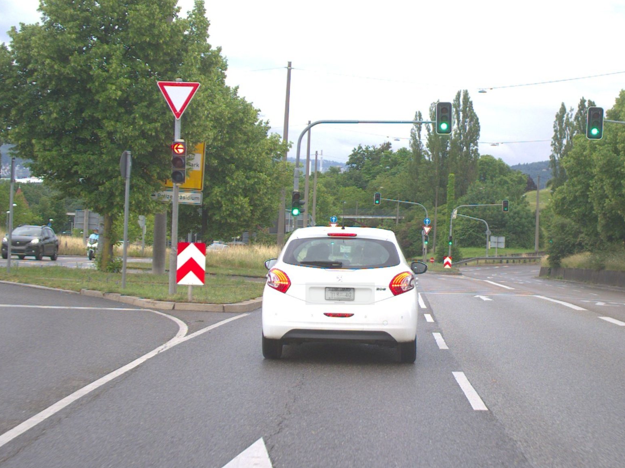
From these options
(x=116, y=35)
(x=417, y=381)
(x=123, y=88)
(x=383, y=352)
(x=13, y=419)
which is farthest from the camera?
(x=116, y=35)

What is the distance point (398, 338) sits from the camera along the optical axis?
45.3 feet

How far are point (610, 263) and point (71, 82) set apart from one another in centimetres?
4831

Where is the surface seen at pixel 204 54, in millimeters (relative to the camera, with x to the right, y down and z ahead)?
(-2933, -4864, 37589)

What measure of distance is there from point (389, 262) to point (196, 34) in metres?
26.6

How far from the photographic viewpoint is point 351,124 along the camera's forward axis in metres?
46.1

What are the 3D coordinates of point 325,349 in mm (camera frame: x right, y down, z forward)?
(137, 1209, 14558)

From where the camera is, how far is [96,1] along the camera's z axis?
37.8 metres

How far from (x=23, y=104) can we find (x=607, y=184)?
41.7 meters

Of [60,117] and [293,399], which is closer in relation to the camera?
[293,399]

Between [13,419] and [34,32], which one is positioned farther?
[34,32]

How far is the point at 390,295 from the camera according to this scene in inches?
548

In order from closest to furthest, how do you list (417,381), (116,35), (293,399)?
(293,399)
(417,381)
(116,35)

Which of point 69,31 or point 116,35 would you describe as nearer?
point 69,31

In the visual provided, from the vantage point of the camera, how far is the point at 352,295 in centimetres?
1383

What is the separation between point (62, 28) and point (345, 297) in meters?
25.1

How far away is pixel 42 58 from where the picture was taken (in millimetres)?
38494

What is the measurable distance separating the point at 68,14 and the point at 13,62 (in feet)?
7.69

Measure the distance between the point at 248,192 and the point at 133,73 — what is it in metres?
18.1

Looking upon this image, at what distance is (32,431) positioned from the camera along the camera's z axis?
968cm

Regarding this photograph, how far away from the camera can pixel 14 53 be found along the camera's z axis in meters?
38.4

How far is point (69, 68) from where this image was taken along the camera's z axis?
36.8 m

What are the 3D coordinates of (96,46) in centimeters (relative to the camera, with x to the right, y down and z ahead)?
(-584, -505, 3735)
